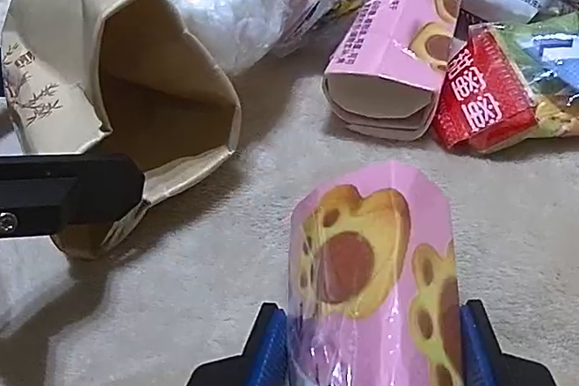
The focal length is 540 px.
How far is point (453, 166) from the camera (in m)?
0.158
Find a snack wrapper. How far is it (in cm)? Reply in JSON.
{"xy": [374, 295], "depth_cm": 10.3}
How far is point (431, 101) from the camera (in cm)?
15.2
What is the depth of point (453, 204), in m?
0.150
